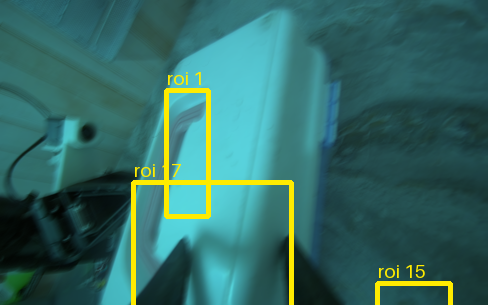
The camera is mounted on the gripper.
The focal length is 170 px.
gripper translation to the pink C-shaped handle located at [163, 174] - 6 centimeters left, 0 centimeters up and 6 centimeters forward
